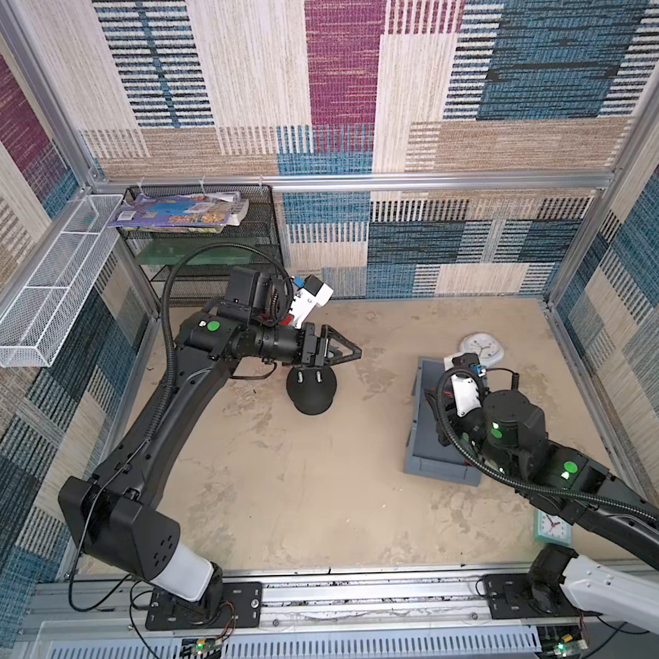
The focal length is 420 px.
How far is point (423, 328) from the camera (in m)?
1.18
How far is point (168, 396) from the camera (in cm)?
46.9
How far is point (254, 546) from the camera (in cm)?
81.8
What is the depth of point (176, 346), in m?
0.52
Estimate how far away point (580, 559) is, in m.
0.65
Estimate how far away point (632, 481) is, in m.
0.94
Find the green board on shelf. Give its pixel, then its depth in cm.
(171, 251), 100.0 cm
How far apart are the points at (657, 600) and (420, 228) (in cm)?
86.2
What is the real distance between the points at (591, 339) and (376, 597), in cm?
83.3
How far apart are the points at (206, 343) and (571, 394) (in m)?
0.92
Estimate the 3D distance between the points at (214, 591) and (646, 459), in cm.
91.9
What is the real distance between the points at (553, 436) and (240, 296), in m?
0.79
